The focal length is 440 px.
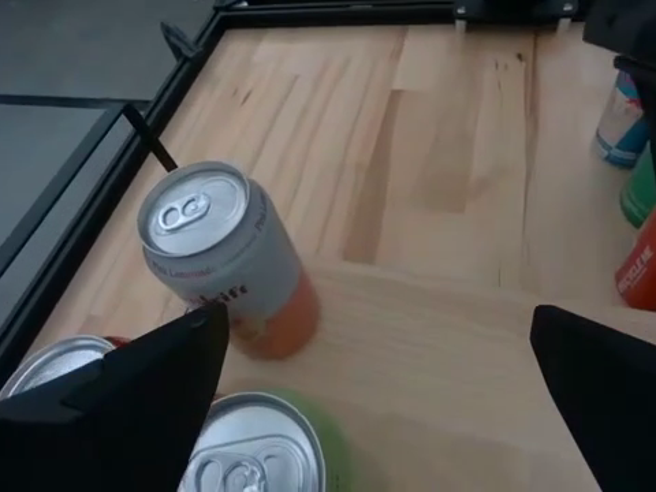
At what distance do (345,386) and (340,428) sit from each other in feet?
0.080

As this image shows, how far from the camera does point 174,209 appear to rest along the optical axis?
205mm

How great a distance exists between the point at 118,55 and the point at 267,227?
2.509 meters

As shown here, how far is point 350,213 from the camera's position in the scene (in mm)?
388

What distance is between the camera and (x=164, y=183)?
215mm

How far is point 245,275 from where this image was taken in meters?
0.204

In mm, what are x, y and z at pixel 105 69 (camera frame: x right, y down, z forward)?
(-1101, -879, 2231)

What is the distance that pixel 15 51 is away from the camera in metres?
2.541

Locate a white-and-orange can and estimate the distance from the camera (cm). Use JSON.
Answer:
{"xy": [226, 260], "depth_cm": 19.4}

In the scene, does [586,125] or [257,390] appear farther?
[586,125]

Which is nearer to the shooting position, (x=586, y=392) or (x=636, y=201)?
(x=586, y=392)

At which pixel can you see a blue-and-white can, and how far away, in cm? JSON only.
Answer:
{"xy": [622, 116], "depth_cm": 32.3}

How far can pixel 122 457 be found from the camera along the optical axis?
65mm

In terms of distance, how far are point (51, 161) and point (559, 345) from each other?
7.293ft

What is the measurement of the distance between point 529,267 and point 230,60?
435mm

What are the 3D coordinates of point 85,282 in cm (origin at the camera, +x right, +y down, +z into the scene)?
(-22.0, 3.3, 40.8)

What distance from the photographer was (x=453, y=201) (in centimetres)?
37.3

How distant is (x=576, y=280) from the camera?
31.3 centimetres

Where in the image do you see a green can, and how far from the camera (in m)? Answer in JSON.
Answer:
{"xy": [257, 444], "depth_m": 0.135}

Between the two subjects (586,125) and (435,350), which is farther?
(586,125)
